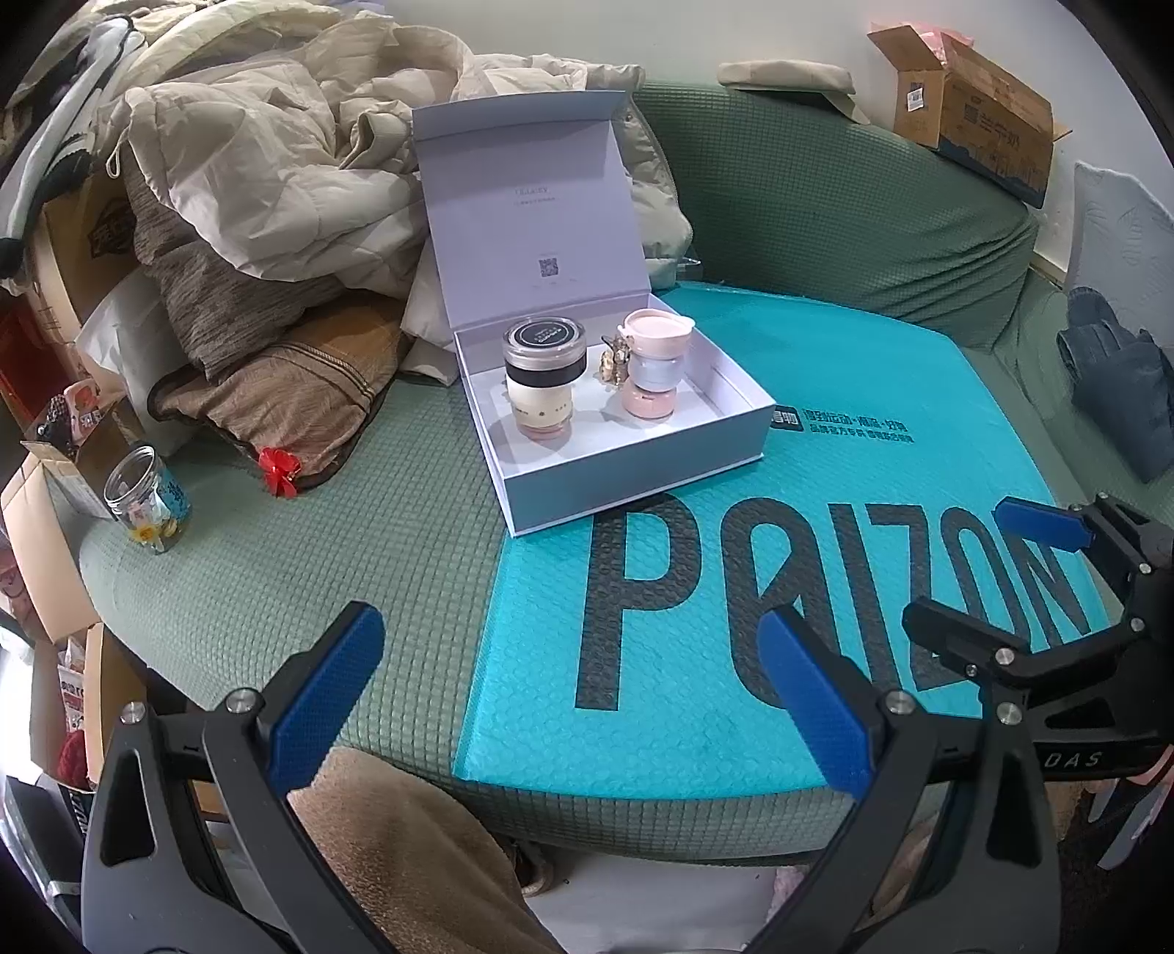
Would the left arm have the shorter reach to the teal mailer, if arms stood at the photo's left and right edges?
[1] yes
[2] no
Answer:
[2] no
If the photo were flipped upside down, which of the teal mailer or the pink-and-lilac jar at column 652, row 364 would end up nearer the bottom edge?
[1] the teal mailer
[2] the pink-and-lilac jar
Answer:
[2] the pink-and-lilac jar
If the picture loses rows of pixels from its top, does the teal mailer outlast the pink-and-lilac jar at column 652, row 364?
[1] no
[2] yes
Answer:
[2] yes
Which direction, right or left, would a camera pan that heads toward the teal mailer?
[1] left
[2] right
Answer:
[2] right
